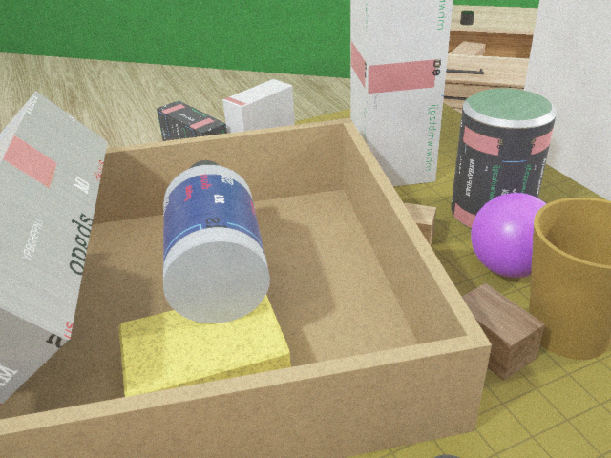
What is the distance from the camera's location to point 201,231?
36.0cm

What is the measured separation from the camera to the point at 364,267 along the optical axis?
1.588ft

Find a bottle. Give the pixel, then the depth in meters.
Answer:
(212, 246), 0.352 meters

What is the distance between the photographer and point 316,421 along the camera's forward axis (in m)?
0.321

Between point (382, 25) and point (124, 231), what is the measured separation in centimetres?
29.6

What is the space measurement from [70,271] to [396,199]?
23.1 cm

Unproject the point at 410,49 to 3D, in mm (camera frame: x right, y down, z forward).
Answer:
(93, -158, 512)

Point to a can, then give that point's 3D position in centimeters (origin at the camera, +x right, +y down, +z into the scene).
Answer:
(500, 148), at (15.6, -6.4, 46.6)

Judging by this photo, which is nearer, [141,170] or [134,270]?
[134,270]

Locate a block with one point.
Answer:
(505, 330)

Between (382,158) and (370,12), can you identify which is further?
(382,158)

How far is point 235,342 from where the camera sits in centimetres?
37.3

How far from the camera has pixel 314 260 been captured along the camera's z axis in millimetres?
494

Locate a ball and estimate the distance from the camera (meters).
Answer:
[506,234], 0.431 meters

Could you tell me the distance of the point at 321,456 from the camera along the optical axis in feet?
1.115

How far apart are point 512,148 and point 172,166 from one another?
0.296 m

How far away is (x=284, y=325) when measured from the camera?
0.433m

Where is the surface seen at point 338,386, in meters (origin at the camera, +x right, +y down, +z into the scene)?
(0.017, 0.083, 0.308)

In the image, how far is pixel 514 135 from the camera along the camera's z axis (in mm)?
458

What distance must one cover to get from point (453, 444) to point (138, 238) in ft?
1.071

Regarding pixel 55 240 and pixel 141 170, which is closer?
pixel 55 240
